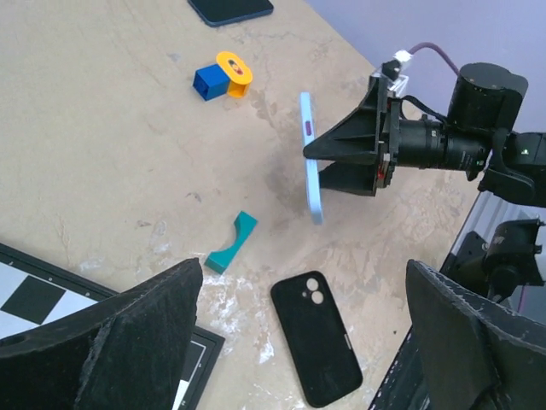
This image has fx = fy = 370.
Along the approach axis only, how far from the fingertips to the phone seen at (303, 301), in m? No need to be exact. That'd be 0.14 meters.
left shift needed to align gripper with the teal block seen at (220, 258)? yes
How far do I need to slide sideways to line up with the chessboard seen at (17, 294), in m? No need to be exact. 0.27 meters left or so.
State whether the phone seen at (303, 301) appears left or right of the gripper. Left.
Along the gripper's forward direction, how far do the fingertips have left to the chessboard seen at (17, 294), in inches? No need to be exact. 3 inches or so.
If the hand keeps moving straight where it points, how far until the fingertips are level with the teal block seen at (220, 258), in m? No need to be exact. The teal block seen at (220, 258) is 0.16 meters ahead.
